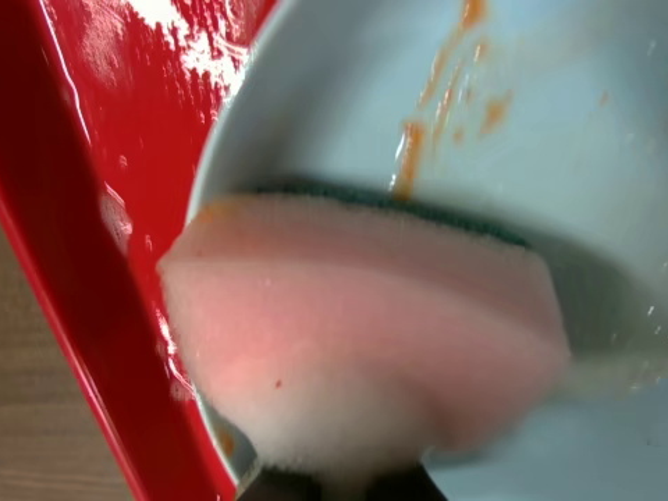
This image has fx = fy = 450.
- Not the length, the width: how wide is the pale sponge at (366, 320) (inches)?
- About 1.7 inches.
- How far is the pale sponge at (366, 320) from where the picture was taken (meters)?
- About 0.070 meters.
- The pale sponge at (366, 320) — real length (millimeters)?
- About 68 millimeters.
